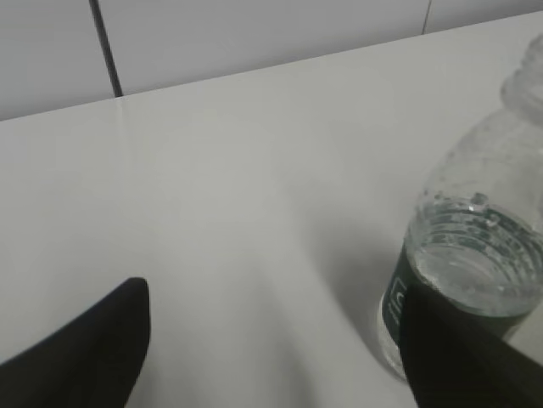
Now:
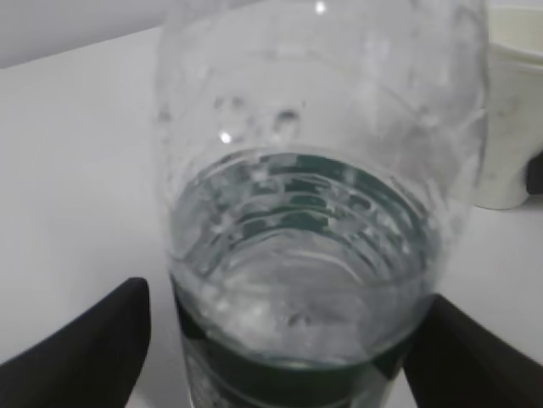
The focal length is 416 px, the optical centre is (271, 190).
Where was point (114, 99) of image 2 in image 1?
[338, 108]
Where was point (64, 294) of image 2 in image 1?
[303, 239]
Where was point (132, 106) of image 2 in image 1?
[351, 117]
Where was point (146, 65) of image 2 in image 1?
[364, 82]
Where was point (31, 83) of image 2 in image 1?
[284, 85]
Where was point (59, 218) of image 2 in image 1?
[301, 191]
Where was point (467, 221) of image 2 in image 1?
out of view
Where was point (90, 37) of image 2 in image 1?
[324, 50]
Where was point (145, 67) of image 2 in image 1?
[363, 84]
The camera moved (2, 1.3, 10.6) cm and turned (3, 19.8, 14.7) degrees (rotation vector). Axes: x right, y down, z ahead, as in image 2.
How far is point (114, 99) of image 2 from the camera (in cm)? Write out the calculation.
In image 1: (338, 108)
Lens distortion: small
Without the rotation = (338, 108) rotated by (-3, -19.8, -14.7) degrees = (174, 134)
Disparity in x = 174 - 114 = 60 px
Pixels from centre = 174 - 271 = -97 px
Depth = (focal length · move right - pixels from centre · move ahead) / disparity = (416 · 2 - (-97) · 10.6) / 60 = (832 - (-1028.2)) / 60 = 1860.2 / 60 = 31.0 cm
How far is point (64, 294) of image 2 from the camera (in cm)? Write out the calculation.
In image 1: (303, 239)
Lens distortion: small
Without the rotation = (303, 239) rotated by (-3, -19.8, -14.7) degrees = (173, 272)
Disparity in x = 173 - 64 = 109 px
Pixels from centre = 173 - 271 = -98 px
Depth = (focal length · move right - pixels from centre · move ahead) / disparity = (416 · 2 - (-98) · 10.6) / 109 = (832 - (-1038.8)) / 109 = 1870.8 / 109 = 17.2 cm
